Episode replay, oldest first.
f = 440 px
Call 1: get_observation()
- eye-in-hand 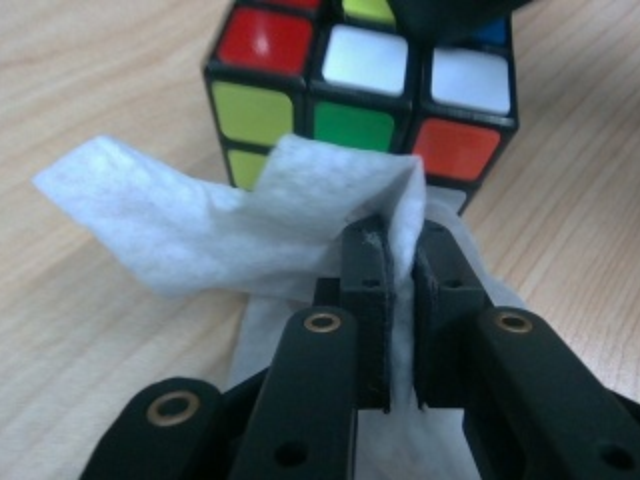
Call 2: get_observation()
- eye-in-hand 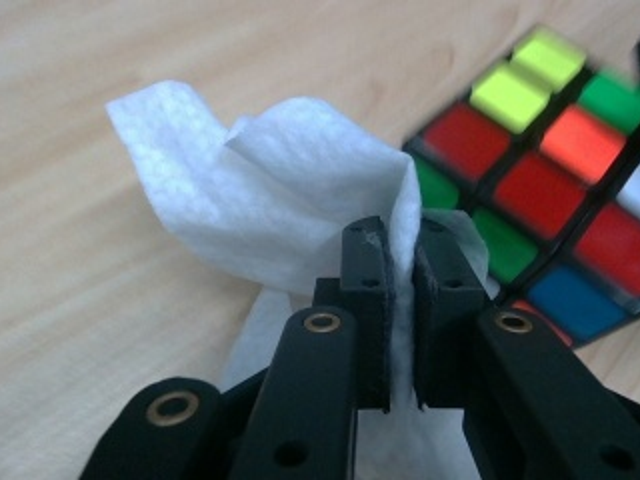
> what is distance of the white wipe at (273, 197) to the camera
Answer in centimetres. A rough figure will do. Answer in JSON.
{"result_cm": 9}
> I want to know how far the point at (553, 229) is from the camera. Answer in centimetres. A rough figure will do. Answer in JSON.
{"result_cm": 8}
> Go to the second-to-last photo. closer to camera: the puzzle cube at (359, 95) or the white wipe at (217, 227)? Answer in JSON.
{"result": "puzzle cube"}
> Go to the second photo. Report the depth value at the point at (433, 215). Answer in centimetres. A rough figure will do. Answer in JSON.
{"result_cm": 9}
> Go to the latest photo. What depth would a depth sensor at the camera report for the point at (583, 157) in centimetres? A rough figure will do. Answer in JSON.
{"result_cm": 9}
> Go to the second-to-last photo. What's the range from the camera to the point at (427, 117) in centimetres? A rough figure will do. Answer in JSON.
{"result_cm": 8}
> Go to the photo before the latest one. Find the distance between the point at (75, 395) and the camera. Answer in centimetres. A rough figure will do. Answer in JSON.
{"result_cm": 10}
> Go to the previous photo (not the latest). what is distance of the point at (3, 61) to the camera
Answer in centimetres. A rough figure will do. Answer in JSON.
{"result_cm": 15}
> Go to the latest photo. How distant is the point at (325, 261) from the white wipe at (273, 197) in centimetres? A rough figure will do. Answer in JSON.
{"result_cm": 2}
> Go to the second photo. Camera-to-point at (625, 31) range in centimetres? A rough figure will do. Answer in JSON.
{"result_cm": 20}
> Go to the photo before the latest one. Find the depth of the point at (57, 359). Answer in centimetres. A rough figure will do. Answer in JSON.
{"result_cm": 11}
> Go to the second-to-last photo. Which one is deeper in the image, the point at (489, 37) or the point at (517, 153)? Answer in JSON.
{"result": "point at (517, 153)"}
